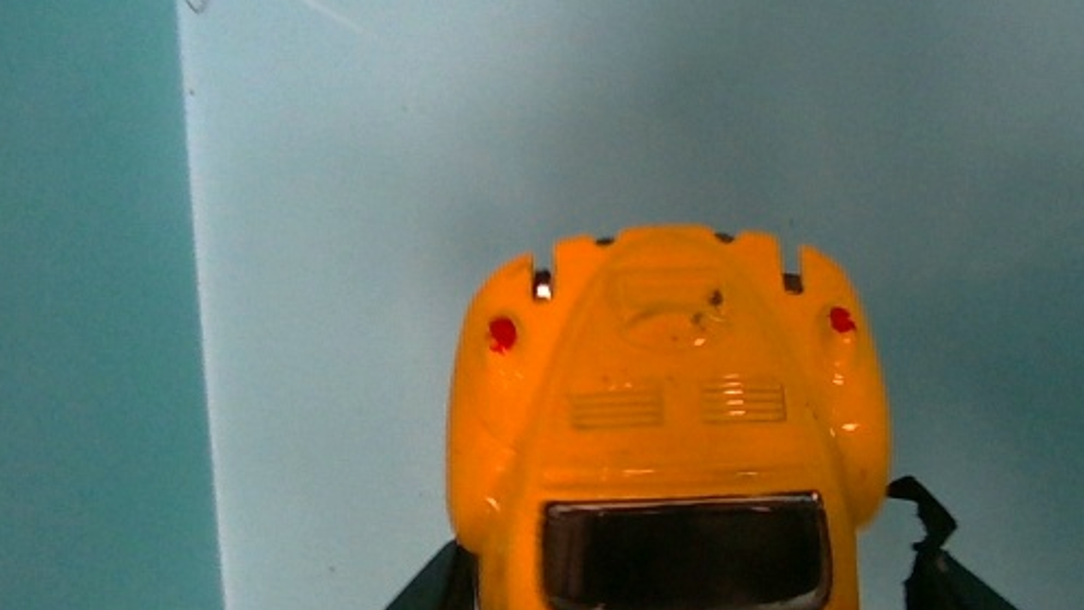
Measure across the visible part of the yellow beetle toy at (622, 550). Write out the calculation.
Actual size ≈ 3.7 cm
Edges: (470, 550), (855, 550)
Apparent size = 855 - 470 = 385 px
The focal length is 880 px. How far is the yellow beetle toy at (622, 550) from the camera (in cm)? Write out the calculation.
Distance from the camera = focal length × actual size / apparent size = 880 × 3.7 / 385 = 8.5 cm
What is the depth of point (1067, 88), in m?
0.159
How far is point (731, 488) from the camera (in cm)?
8.0
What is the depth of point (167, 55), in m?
0.203
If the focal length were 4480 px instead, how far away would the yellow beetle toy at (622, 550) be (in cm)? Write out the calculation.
Distance from the camera = focal length × actual size / apparent size = 4480 × 3.7 / 385 = 43.1 cm
